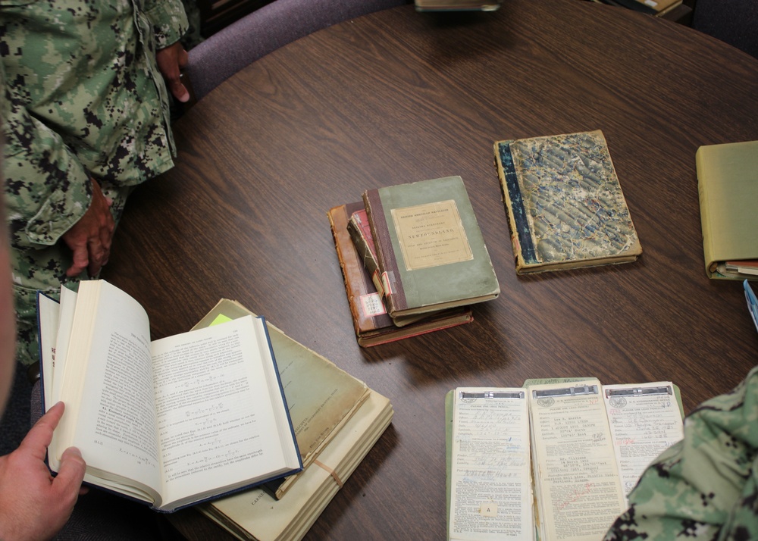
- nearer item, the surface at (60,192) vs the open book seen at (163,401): the open book seen at (163,401)
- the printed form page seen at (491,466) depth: 1.02 m
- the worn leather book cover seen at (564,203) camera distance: 1.22 m
